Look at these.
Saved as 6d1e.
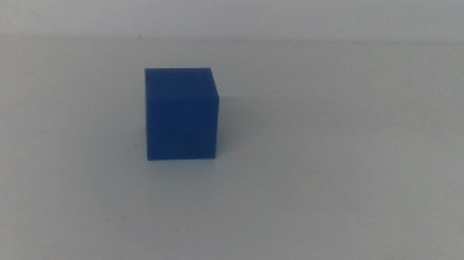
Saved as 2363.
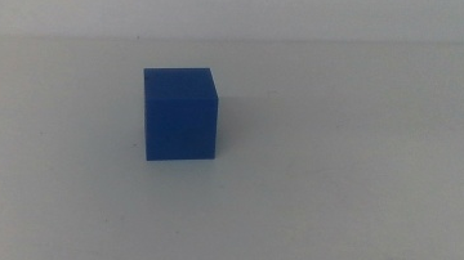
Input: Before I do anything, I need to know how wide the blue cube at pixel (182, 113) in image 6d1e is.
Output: It measures about 0.051 m.
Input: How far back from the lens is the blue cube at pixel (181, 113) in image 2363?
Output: It's about 0.408 m away.
